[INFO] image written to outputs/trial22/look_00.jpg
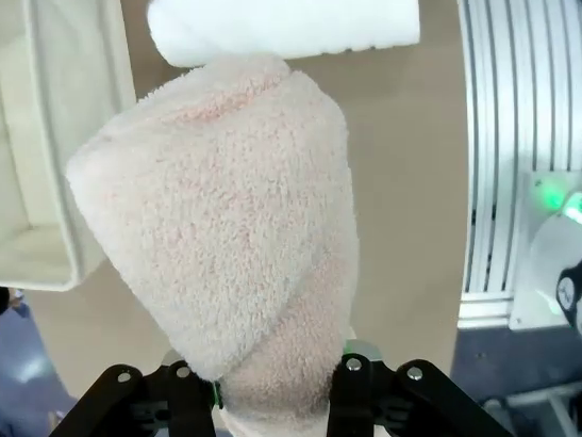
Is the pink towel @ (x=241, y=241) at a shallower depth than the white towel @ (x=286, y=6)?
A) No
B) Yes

B

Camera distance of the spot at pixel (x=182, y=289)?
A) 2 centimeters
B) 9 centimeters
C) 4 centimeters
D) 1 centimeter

B

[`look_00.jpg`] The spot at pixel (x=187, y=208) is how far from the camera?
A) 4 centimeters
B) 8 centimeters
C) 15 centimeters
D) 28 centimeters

B

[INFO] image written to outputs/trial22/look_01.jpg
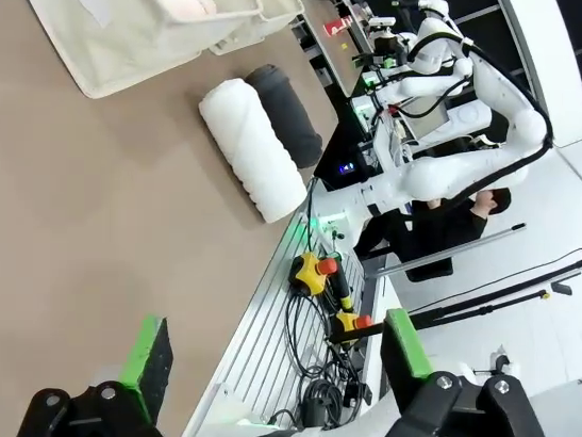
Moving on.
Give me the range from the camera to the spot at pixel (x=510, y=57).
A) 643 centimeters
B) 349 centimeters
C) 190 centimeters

B

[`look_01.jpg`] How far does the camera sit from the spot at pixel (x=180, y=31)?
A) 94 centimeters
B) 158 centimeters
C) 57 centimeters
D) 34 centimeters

D

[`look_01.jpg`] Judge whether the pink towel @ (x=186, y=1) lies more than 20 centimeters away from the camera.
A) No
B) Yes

B

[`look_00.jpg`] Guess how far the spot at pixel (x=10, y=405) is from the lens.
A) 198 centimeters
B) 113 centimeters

A

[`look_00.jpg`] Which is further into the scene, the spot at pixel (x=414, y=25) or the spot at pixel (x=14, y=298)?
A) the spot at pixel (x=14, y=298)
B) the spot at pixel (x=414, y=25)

A

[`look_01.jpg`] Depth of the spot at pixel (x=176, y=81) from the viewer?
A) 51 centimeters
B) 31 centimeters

A

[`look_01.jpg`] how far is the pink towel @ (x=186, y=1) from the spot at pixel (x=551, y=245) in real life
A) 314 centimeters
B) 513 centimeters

A

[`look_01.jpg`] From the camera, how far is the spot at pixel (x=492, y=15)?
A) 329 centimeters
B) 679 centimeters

A

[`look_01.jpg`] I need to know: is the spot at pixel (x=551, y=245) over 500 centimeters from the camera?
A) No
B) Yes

A

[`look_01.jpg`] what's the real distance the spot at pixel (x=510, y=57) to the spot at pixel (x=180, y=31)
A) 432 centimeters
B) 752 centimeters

A

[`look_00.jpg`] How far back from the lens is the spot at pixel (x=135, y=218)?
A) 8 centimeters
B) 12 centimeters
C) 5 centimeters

A

